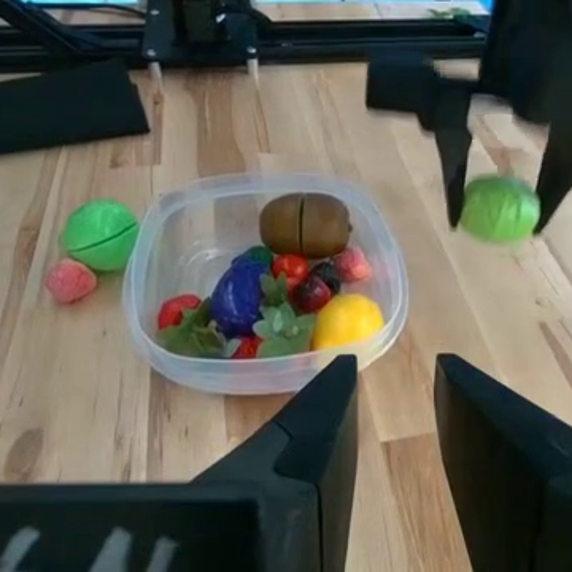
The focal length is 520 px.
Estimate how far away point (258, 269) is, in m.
0.335
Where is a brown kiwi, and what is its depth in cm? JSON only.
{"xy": [304, 220], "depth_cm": 35.9}
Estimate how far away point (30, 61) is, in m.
0.539
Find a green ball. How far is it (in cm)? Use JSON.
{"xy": [99, 232], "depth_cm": 34.4}
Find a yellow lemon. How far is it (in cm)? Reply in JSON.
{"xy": [350, 318], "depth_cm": 30.4}
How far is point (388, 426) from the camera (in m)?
0.312
